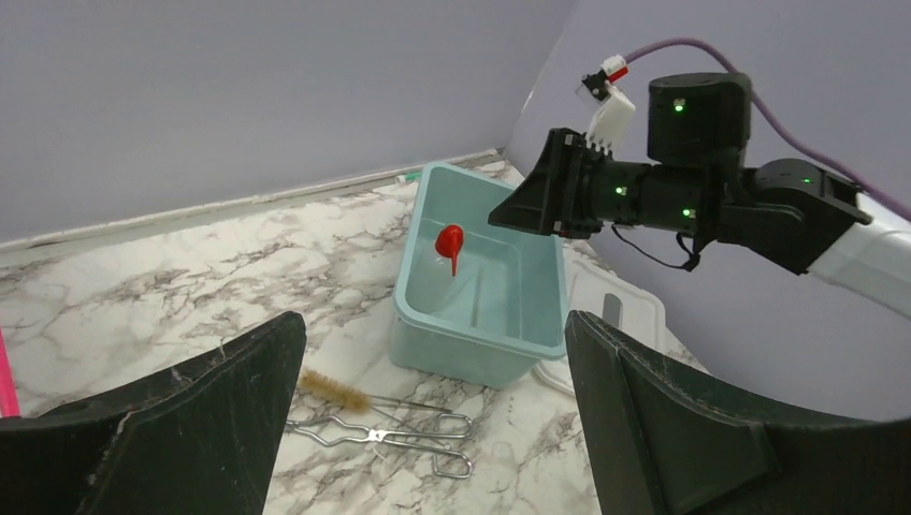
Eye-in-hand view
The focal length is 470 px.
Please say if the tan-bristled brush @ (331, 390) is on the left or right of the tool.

Left

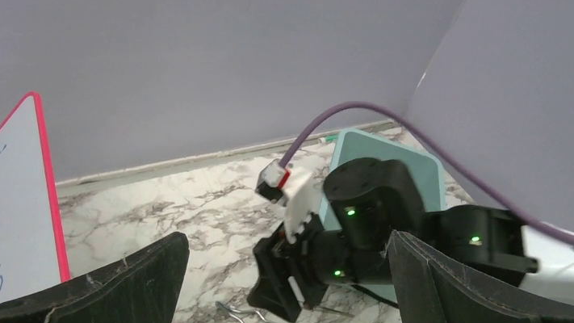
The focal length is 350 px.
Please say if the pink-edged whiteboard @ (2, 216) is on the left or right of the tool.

Left

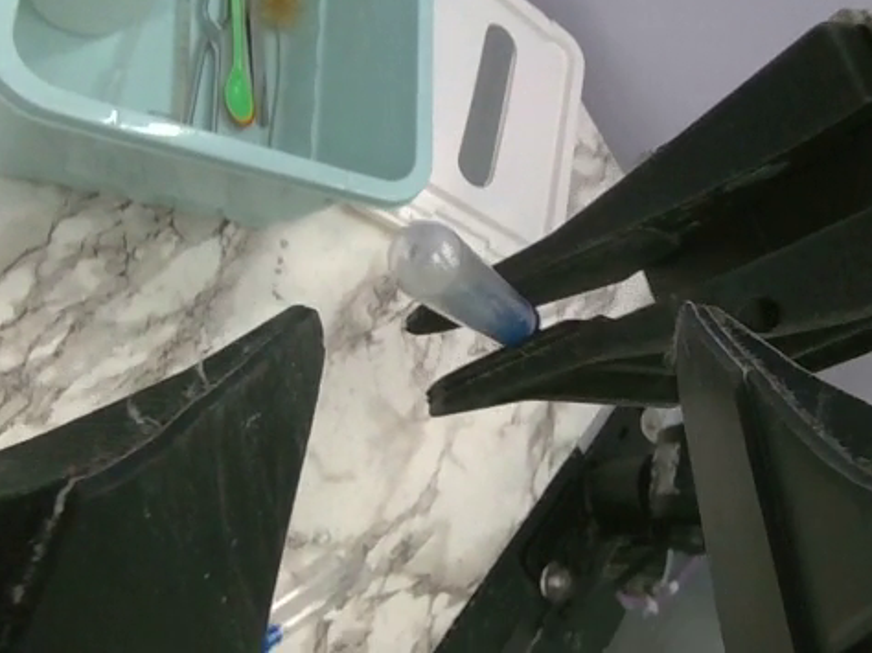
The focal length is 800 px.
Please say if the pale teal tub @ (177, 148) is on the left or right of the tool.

Left

